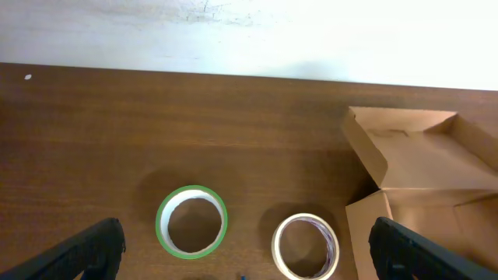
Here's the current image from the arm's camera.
Suppose the camera were aimed squarely at the white tape roll at [305, 217]. Which way, left or right, should it pan to center the green tape roll at [189, 191]? Left.
If a visual-servo error is the green tape roll at [189, 191]'s pixel position minus the white tape roll at [305, 217]'s, does the x part of that error point right or left? Left.
